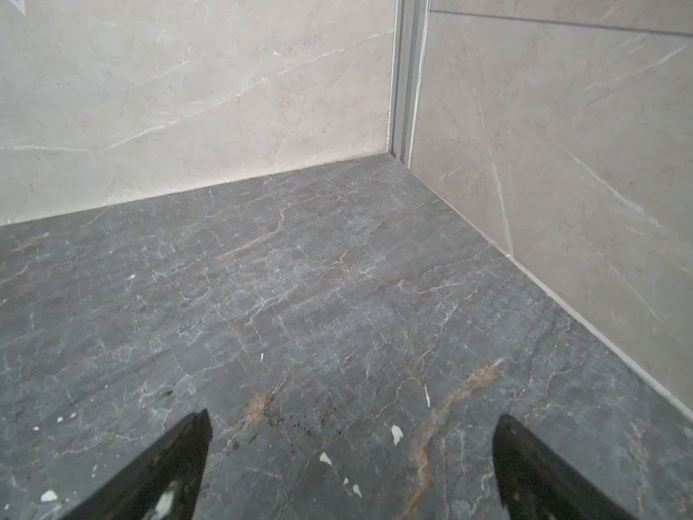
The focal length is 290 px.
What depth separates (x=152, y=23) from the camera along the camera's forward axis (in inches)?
14.03

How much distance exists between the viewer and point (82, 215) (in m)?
0.391

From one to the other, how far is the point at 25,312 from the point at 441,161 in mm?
515

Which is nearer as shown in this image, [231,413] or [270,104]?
[231,413]

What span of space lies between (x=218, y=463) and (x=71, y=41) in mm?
455

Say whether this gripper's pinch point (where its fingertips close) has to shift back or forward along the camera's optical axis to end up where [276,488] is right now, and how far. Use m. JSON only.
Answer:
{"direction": "forward", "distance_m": 0.078}

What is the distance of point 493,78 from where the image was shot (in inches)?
13.38

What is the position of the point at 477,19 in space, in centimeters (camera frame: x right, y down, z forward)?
(15.5, -26.5, 34.1)

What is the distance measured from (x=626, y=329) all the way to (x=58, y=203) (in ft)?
2.225

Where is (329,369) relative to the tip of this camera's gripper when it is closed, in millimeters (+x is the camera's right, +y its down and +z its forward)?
(-13, 28, 130)

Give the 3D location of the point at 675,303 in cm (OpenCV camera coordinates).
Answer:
(26.0, 3.2, 22.7)

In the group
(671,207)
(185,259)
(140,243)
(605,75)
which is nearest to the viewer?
(671,207)

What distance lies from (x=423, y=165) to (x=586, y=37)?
10.35 inches

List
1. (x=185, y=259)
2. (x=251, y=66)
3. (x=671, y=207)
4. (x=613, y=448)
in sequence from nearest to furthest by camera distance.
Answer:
(x=613, y=448)
(x=671, y=207)
(x=185, y=259)
(x=251, y=66)

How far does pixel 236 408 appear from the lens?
0.206 m

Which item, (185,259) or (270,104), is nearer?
(185,259)

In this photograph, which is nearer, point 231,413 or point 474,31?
point 231,413

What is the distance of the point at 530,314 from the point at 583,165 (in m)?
0.142

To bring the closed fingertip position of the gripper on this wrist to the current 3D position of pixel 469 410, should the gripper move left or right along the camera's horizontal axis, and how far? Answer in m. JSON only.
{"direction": "right", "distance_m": 0.085}

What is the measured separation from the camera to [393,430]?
19.3 cm

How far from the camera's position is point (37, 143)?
0.370 meters

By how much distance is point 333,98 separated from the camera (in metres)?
0.465

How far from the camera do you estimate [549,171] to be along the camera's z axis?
30.1 cm

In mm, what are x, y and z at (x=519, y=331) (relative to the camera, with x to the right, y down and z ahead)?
(146, 57, 243)

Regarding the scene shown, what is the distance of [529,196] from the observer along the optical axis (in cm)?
32.8

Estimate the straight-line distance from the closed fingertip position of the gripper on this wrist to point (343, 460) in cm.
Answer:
10.9

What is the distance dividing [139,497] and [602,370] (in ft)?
0.933
